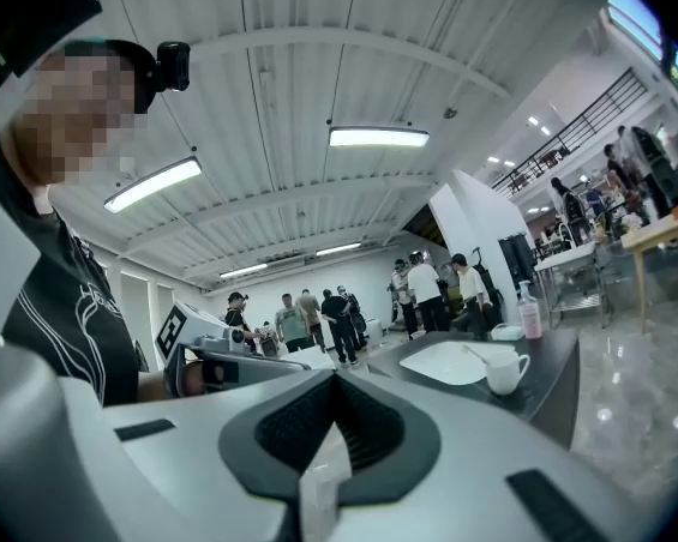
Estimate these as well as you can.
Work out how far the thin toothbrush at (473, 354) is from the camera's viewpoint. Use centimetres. Approximately 53.3 cm.
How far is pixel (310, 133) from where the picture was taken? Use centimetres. Approximately 160.9 cm.
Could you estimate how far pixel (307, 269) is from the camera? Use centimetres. Approximately 437.0 cm.
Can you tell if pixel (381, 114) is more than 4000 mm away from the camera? No.
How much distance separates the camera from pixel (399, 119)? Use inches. Approximately 65.3 in.
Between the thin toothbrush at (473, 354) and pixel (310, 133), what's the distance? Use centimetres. Approximately 216.5 cm.
